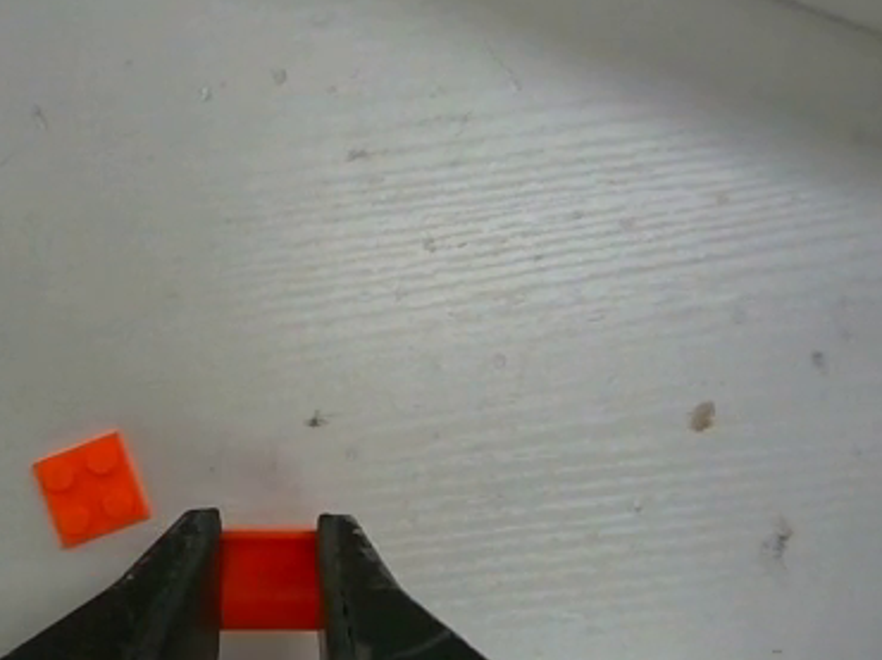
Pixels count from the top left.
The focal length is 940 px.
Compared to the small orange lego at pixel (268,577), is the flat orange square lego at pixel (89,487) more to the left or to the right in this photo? left
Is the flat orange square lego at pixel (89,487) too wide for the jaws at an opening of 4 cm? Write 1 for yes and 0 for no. 0
